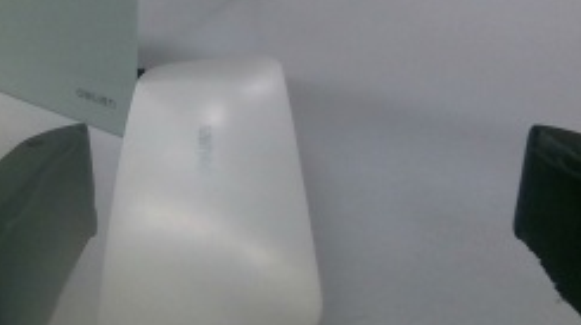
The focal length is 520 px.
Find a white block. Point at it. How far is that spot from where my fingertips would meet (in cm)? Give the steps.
Where the fingertips would meet: pixel (298, 146), depth ≈ 11.2 cm
White block: pixel (214, 224), depth ≈ 15.6 cm
Ahead = object depth - fingertip depth = 15.6 - 11.2 = 4.4 cm
Right of the fingertips ≈ -2.2 cm
Down from the fingertips ≈ 2.6 cm
Total distance = sqrt(ahead^2 + right^2 + down^2) = sqrt(4.4^2 + (-2.2)^2 + 2.6^2) = 5.6 cm
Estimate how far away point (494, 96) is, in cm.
22.9
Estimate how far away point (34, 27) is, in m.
0.229
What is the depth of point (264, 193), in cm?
16.4
